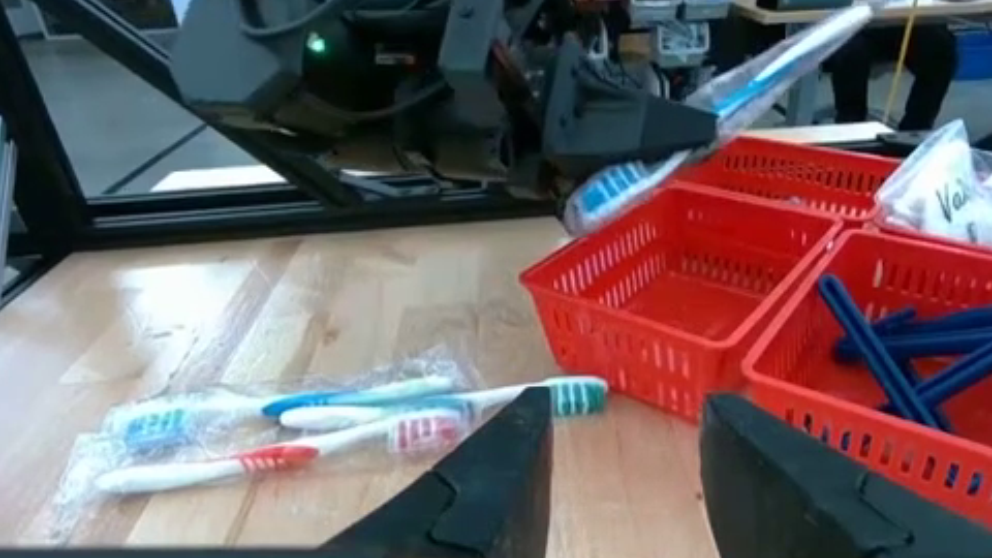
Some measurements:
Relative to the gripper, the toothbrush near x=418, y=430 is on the left.
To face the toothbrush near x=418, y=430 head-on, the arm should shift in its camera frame down.
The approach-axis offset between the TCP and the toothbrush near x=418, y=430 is 17.1 cm.
